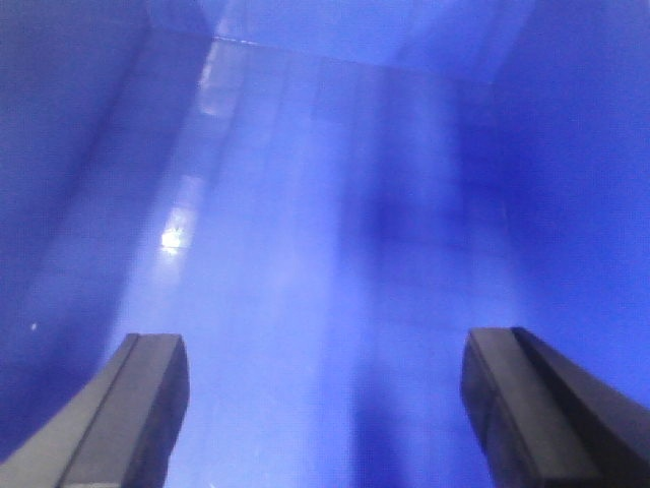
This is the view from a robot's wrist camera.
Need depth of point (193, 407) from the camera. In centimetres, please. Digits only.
27.2
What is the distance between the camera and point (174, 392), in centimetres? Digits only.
10.1
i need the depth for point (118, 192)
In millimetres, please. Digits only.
347
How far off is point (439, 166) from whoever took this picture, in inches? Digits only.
15.3
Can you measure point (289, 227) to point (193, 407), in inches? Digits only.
5.0
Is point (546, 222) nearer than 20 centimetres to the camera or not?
no
